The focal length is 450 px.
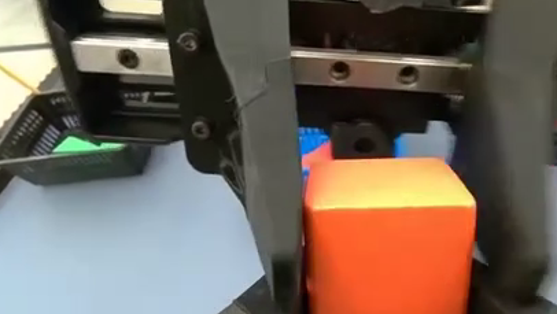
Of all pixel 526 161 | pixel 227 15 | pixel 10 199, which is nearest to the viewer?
pixel 526 161

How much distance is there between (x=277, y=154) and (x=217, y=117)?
5.2cm

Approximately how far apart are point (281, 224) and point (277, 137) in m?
0.016

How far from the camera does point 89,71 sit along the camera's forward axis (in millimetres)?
139

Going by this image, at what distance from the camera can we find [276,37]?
90mm

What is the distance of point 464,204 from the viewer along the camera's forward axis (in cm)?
7.4

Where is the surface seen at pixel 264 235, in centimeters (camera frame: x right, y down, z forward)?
(-0.2, 1.3, 7.7)

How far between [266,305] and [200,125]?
67 mm

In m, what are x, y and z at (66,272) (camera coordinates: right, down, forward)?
(-0.190, 0.105, 0.421)

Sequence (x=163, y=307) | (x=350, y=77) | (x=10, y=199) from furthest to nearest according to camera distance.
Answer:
(x=10, y=199) > (x=163, y=307) > (x=350, y=77)

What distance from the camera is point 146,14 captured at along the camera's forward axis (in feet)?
0.438

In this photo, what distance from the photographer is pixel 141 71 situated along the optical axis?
135 mm

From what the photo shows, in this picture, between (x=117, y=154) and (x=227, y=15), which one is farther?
(x=117, y=154)

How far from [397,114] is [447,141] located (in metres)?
0.319

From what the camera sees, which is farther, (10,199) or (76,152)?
(10,199)

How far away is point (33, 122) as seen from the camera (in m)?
0.546

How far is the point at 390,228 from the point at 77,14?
0.349 feet

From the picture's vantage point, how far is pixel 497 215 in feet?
0.250

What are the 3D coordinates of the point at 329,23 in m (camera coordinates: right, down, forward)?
(0.014, -0.035, 0.119)

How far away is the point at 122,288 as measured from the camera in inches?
15.32

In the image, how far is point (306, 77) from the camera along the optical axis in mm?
117

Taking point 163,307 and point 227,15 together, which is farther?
point 163,307
